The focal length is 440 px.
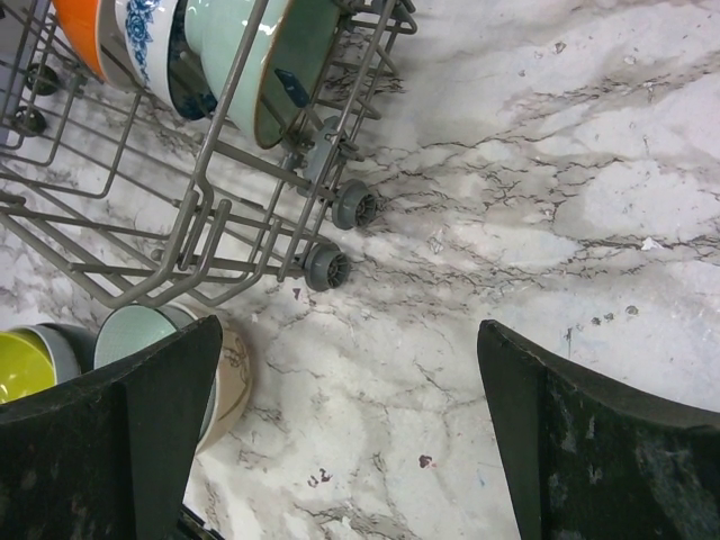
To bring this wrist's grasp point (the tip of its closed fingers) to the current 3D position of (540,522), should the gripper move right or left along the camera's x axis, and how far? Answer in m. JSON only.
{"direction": "right", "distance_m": 0.045}

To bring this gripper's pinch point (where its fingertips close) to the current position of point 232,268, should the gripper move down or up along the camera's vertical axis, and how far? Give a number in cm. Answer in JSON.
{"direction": "up", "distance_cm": 2.2}

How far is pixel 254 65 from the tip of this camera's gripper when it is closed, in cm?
14.4

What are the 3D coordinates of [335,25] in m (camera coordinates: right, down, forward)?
(-0.019, -0.168, 0.296)

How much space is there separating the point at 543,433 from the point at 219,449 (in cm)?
33.3

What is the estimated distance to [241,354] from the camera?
0.322 metres

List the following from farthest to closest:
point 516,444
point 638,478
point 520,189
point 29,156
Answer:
point 29,156 → point 520,189 → point 516,444 → point 638,478

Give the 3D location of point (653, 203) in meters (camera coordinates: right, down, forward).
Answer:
(0.161, -0.039, 0.243)

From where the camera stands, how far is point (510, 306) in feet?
0.893

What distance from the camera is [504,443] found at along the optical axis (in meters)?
0.120

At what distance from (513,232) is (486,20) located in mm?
148

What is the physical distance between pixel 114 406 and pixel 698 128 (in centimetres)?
29.5

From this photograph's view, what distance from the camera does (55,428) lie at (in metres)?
0.071

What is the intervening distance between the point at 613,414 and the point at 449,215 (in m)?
0.234

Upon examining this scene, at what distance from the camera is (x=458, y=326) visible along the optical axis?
0.936 ft

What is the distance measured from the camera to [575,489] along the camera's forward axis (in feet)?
0.261

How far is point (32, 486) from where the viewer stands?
6.6 centimetres

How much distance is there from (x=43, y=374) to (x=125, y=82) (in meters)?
0.259

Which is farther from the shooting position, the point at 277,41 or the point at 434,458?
the point at 434,458

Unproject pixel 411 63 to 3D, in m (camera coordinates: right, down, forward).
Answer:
(0.035, -0.152, 0.319)

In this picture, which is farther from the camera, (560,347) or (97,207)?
(97,207)

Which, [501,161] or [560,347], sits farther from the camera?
[501,161]

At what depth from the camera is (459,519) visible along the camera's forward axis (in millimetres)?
273

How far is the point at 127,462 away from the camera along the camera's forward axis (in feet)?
0.302

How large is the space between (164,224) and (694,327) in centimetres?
41.9

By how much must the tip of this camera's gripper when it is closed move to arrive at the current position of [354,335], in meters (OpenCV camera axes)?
(0.000, 0.026, 0.169)

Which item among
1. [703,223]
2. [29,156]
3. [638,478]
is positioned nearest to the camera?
[638,478]
